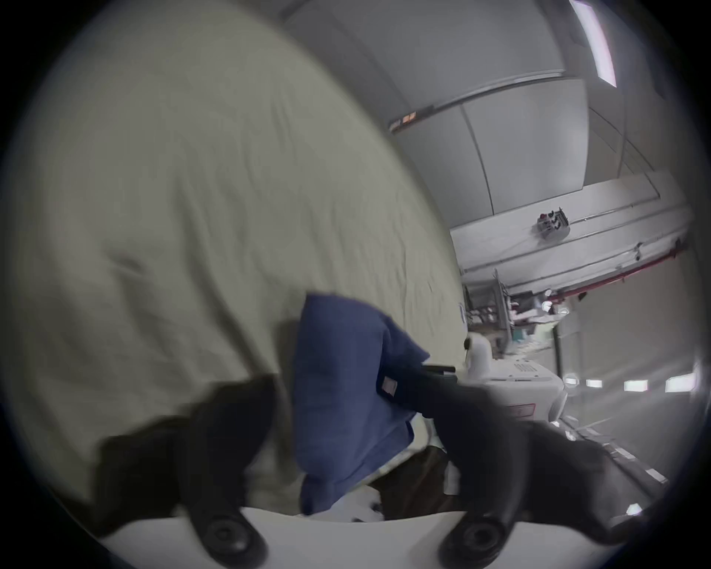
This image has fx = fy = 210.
The point at (x=206, y=132) from the point at (x=294, y=345), distance, in cm? No need to be exact.
=> 21 centimetres.
is the point at (x=380, y=290) closer than 20 centimetres to the camera
=> No.
How far from the camera would you say the point at (x=458, y=282) is, in cm? No need to be exact.
=> 111 centimetres.
need distance the point at (x=380, y=290) to the point at (x=444, y=307)
Report lengths in cm. No need to be exact.
=> 43 centimetres.
